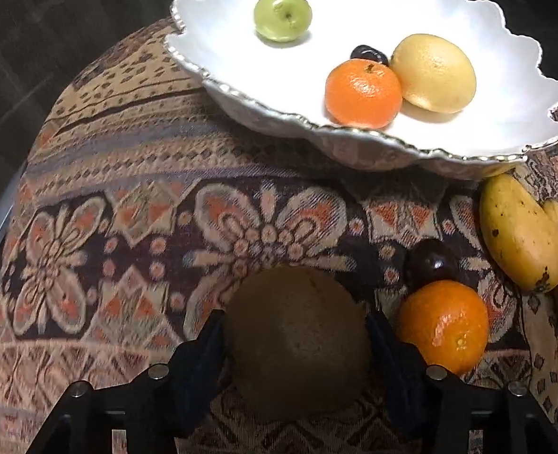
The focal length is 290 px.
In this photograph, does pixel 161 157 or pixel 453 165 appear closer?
pixel 453 165

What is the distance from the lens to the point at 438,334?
9.5cm

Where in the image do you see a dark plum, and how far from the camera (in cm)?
(433, 262), 12.1 cm

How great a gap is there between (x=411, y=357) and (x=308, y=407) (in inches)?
1.49

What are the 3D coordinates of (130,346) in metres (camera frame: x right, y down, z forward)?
(-0.079, 0.061, 0.129)

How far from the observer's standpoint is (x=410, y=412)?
56mm

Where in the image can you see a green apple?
(283, 16)

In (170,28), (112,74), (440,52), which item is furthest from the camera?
(170,28)

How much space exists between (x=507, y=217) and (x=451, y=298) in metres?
0.065

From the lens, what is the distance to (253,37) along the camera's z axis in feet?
0.650

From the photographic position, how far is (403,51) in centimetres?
14.1

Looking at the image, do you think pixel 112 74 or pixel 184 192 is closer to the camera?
pixel 184 192

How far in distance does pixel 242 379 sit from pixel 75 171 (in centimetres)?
19.3

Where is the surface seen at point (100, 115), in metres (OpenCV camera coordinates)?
(-0.153, -0.096, 0.202)

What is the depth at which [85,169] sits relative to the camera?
17.9 cm

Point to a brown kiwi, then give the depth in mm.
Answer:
(298, 342), 84 mm

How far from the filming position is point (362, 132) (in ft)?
0.298

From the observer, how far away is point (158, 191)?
0.166 metres

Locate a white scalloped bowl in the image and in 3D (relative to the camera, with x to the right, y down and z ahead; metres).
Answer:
(513, 129), at (0.149, -0.066, 0.134)

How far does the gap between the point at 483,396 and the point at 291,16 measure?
0.820 ft

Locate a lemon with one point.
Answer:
[434, 73]

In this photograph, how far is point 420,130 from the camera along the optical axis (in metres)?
0.167
